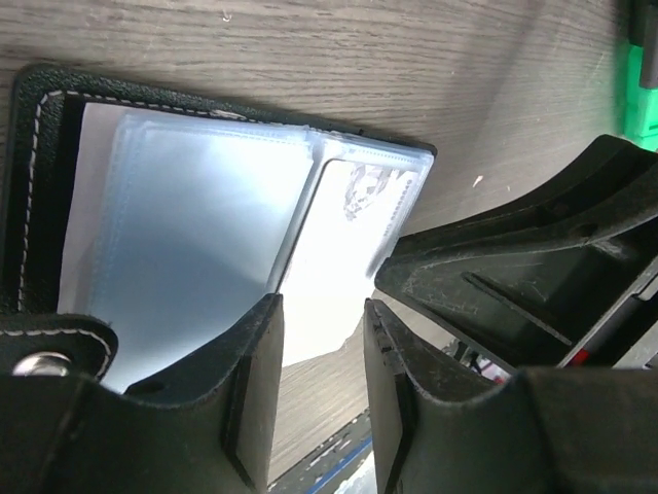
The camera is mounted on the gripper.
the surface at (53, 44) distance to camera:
7.9cm
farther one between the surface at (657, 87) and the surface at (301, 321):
the surface at (657, 87)
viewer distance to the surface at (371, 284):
20.3cm
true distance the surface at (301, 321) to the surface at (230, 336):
8.0cm
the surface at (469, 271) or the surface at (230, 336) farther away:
the surface at (469, 271)
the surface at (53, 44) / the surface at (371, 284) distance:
15.2cm
